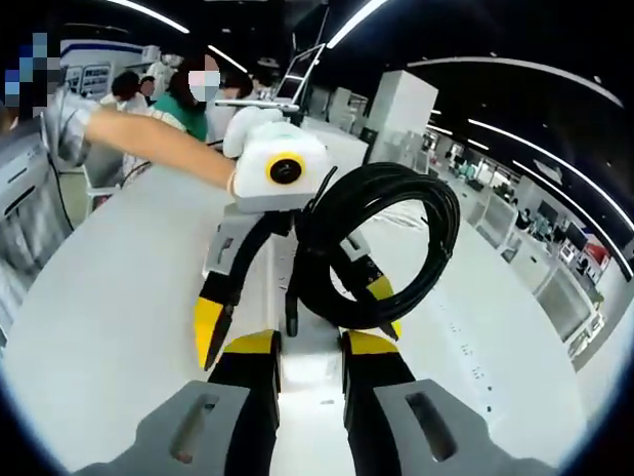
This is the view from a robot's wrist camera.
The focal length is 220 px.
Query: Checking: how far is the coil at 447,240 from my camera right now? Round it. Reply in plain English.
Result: 11 centimetres, roughly.
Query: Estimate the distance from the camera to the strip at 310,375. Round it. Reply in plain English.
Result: Looks like 11 centimetres.
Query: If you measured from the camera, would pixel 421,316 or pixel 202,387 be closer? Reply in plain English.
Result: The closer one is pixel 202,387.
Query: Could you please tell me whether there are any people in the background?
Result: Yes, there are people in the background.
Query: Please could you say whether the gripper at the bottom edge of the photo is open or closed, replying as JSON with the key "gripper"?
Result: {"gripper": "open"}
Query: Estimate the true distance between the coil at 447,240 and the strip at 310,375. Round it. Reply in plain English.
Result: The distance is about 11 centimetres.
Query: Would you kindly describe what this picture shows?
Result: In a busy office-like room, a handheld device with black and yellow fingers is held over a white table next to a coil of black cable, with another gripper's fingers in the foreground.
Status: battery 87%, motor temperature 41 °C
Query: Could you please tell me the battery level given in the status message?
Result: 87%
